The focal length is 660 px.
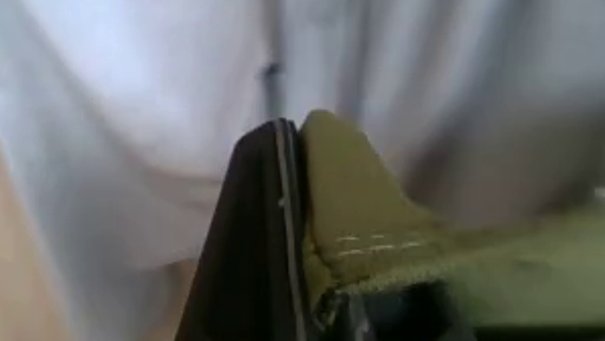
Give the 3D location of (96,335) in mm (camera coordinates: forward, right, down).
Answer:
(695, -220, 176)

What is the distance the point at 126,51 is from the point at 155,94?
36mm

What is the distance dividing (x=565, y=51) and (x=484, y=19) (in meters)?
0.045

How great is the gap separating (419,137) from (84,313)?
412 millimetres

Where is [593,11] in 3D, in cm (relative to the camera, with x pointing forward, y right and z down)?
(33.5, 14.1, -7.8)

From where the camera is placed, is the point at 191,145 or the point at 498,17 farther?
the point at 191,145

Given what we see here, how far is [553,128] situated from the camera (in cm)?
39.9

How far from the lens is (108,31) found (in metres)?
0.454

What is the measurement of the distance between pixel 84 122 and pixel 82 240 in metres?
0.155

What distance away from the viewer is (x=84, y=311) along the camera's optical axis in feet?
2.191

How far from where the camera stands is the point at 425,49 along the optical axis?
0.387 m

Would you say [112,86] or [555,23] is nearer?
[555,23]

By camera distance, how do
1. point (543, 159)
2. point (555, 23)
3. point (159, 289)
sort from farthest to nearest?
point (159, 289)
point (543, 159)
point (555, 23)

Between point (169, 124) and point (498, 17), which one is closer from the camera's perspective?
point (498, 17)

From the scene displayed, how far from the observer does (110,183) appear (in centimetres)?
58.4

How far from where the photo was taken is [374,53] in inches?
15.73

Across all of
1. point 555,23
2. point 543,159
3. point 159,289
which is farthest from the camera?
point 159,289

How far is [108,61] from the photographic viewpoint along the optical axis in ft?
1.518

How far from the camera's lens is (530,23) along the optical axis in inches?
13.97

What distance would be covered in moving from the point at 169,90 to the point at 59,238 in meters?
0.223

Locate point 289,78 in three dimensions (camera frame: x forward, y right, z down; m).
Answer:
(0.424, -0.009, -0.059)

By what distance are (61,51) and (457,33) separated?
0.869ft

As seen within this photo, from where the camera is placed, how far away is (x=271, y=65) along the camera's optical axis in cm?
41.9
